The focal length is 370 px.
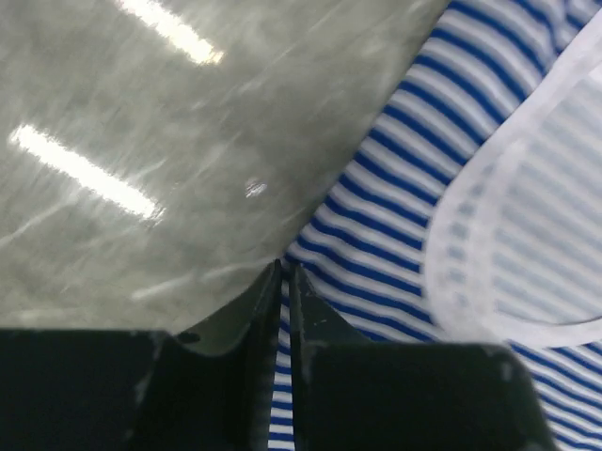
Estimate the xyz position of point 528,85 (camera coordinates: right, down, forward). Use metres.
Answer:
(0.089, -0.056, 0.143)

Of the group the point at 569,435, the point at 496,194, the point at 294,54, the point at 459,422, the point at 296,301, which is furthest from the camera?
the point at 569,435

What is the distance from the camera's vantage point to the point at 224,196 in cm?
14.0

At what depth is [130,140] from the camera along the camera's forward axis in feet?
0.420

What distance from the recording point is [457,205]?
0.156 m

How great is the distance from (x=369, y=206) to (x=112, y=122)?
0.099 metres

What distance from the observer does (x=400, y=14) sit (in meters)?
0.127

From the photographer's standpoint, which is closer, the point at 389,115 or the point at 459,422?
the point at 459,422

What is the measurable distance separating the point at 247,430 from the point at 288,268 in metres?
0.083

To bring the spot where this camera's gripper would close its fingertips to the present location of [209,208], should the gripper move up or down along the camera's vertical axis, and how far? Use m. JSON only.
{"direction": "up", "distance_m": 0.025}

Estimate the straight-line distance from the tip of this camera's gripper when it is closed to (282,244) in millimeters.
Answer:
11

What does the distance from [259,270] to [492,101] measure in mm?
114

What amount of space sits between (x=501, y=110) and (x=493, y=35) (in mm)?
28

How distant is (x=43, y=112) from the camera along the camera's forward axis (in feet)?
0.397

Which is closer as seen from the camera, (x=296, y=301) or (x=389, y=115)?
(x=296, y=301)

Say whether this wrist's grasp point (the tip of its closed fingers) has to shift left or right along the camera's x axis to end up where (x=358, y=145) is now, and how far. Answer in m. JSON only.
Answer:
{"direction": "right", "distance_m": 0.029}

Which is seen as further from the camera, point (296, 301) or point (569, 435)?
point (569, 435)

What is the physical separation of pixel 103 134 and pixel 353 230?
0.322ft

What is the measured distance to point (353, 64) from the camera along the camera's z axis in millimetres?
131

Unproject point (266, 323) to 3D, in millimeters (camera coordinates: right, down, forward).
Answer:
(-9, 25, 97)

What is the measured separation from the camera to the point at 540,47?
0.453 ft

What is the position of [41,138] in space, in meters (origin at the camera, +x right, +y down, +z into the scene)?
(-0.088, -0.030, 0.124)

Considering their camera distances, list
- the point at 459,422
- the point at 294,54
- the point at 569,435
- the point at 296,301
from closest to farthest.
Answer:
1. the point at 459,422
2. the point at 296,301
3. the point at 294,54
4. the point at 569,435

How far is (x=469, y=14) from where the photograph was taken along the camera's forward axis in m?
0.130

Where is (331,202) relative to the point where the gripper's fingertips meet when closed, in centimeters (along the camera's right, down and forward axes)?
(1.9, -2.8, -0.3)

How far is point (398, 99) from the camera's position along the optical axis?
0.450 feet

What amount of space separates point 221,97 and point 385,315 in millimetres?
115
